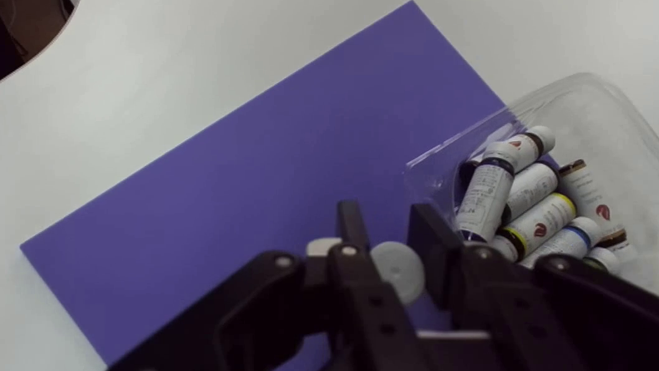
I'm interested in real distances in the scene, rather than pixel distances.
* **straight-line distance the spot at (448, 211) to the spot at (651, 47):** 0.314 meters.
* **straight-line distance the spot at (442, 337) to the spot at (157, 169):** 0.215 meters.
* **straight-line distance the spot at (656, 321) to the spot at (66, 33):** 0.311 meters.
